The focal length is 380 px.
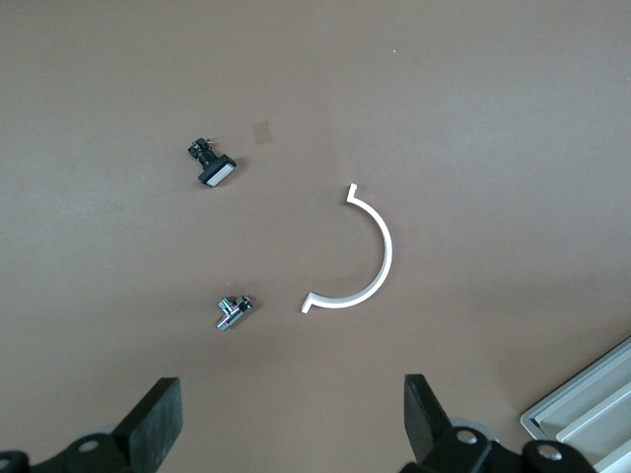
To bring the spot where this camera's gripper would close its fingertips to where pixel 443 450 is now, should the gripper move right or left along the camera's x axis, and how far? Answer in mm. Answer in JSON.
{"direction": "right", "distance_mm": 43}

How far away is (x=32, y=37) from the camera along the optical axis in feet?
1.780

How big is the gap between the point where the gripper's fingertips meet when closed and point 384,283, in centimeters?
40.5

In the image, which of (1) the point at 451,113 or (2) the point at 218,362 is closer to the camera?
(1) the point at 451,113

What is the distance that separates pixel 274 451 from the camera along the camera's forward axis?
0.583 metres

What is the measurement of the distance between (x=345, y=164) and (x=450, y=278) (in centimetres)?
22.3

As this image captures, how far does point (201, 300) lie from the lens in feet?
1.858

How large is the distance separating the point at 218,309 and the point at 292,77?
0.353m

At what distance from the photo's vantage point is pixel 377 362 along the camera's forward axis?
0.566 m

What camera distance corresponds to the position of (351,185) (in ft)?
1.769

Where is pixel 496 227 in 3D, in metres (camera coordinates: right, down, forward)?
(0.254, -0.020, 0.544)

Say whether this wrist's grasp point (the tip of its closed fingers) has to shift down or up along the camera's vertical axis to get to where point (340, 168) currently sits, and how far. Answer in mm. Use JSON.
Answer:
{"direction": "up", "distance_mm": 166}

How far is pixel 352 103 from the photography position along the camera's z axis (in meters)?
0.537

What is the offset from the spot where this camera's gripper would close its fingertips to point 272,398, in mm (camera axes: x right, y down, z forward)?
(-59, 176, 411)

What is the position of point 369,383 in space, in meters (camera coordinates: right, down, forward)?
(0.076, 0.214, 0.569)

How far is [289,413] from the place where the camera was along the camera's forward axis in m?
0.577

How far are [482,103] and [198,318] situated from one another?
51.3 centimetres

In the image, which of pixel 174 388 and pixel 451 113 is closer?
pixel 174 388

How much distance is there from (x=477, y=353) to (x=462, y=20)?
474 millimetres

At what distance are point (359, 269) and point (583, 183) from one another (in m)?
0.339

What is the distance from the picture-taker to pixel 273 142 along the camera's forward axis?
54.5 cm

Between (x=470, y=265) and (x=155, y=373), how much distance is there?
1.633 feet

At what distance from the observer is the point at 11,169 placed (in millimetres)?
559

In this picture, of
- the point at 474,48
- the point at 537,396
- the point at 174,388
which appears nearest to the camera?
the point at 174,388

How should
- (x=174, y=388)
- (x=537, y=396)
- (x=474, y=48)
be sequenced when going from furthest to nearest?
1. (x=537, y=396)
2. (x=474, y=48)
3. (x=174, y=388)

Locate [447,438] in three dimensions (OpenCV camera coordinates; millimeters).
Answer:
(36, 55, 105)

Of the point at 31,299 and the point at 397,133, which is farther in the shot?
the point at 31,299
